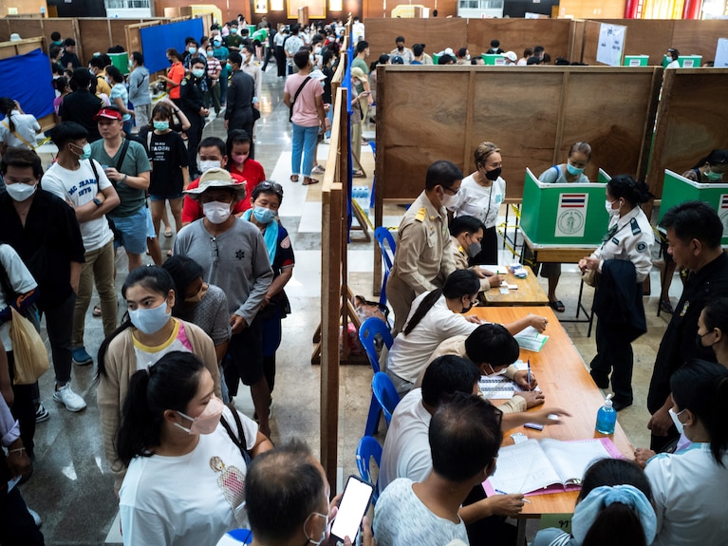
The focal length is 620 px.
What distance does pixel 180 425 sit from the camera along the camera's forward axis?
6.39 feet

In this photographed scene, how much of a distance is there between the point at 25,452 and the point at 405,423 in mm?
1605

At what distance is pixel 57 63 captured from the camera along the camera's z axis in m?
13.0

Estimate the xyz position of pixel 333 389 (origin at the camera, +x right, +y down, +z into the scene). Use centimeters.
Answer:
(-12, 45, 239)

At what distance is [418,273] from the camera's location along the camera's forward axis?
4.08 metres

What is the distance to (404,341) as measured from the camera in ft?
11.5

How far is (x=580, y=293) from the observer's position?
5.57 m

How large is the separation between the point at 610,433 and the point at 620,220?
1.83 meters

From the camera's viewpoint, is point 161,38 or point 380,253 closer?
point 380,253

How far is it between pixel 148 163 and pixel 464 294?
9.63 ft

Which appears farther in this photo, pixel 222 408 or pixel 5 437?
pixel 5 437

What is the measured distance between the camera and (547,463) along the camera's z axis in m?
2.76

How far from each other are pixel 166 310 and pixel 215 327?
0.51 m

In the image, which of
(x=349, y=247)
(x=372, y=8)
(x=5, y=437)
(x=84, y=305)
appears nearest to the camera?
(x=5, y=437)

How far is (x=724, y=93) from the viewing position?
6.21 m

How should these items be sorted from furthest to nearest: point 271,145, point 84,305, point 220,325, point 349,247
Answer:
point 271,145
point 349,247
point 84,305
point 220,325

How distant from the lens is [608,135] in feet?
20.7

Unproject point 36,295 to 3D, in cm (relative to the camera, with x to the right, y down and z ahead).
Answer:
(-180, 13, 337)

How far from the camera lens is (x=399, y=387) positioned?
11.6 feet

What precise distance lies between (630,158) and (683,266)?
3.39 meters

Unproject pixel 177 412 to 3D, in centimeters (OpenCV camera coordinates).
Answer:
(-59, 44, 194)

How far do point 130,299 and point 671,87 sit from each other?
18.2 ft

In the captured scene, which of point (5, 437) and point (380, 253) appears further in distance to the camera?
point (380, 253)
